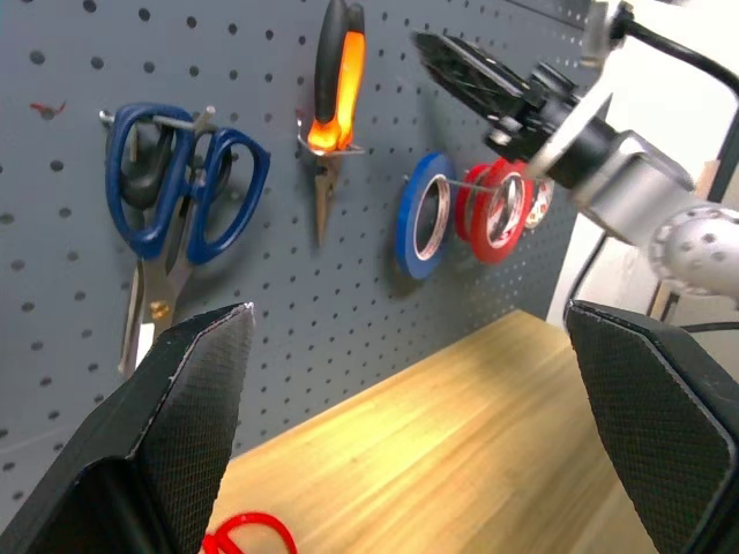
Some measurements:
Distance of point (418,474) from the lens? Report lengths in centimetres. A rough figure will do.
About 40 centimetres.

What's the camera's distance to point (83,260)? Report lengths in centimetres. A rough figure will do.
About 24 centimetres.

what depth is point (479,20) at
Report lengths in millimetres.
About 396 millimetres.

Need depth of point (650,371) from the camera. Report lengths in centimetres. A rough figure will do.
About 7 centimetres.

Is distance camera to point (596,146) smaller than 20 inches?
Yes.

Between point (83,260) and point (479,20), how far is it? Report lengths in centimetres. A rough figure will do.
About 37 centimetres.

